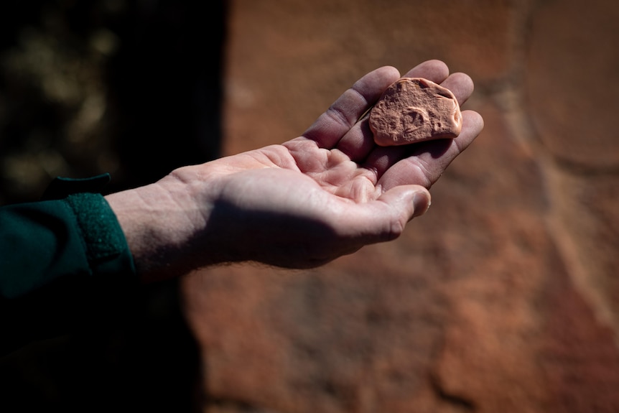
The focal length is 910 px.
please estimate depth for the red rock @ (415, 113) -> Looks like 54.2 cm.
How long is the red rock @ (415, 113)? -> around 5.4 cm
